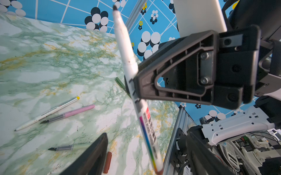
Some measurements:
Q1. What's the camera's distance to the yellow-ended pen at column 50, row 111?
(A) 246 mm
(B) 121 mm
A1. (A)

Q2. Based on this photo, what's the distance between the surface at column 258, row 111 and the yellow-ended pen at column 50, row 111?
(A) 2066 mm
(B) 1095 mm
(C) 580 mm
A2. (C)

Q3. Tell me the distance between the camera and the surface at column 73, row 46.
(A) 416 mm
(B) 1449 mm
(C) 776 mm
A3. (A)

Q4. Give an estimate of the distance between the surface at column 148, row 169 and the surface at column 67, row 141.
(A) 123 mm
(B) 253 mm
A4. (B)

Q5. Let me know the depth of the surface at column 67, row 141.
(A) 119 mm
(B) 468 mm
(C) 930 mm
(D) 236 mm
A5. (D)

Q6. which of the surface at column 258, row 111 and the surface at column 76, row 149 does the camera see from farther away
(A) the surface at column 76, row 149
(B) the surface at column 258, row 111
A6. (B)

